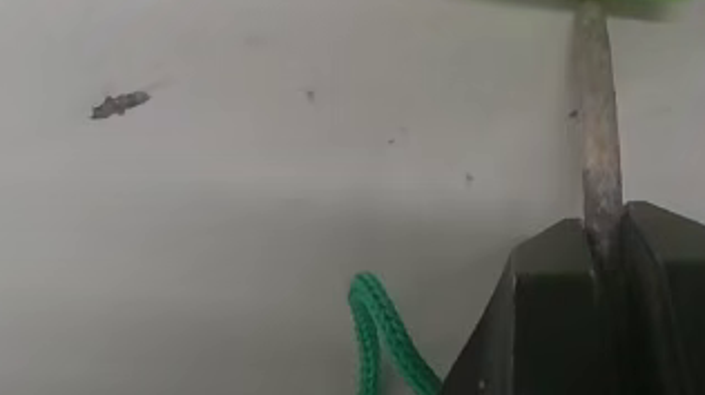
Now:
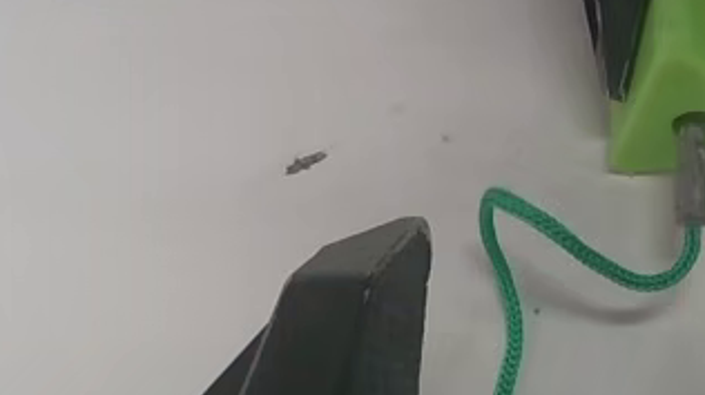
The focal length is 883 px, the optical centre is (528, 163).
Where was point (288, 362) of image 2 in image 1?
on the gripper
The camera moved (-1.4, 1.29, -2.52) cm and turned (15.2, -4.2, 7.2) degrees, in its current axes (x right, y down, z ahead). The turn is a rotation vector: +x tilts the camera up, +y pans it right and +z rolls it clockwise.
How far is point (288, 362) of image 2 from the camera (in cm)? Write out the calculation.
Same point in image 1: it moves with the camera, so can't triangulate
Depth ≈ 6.7 cm
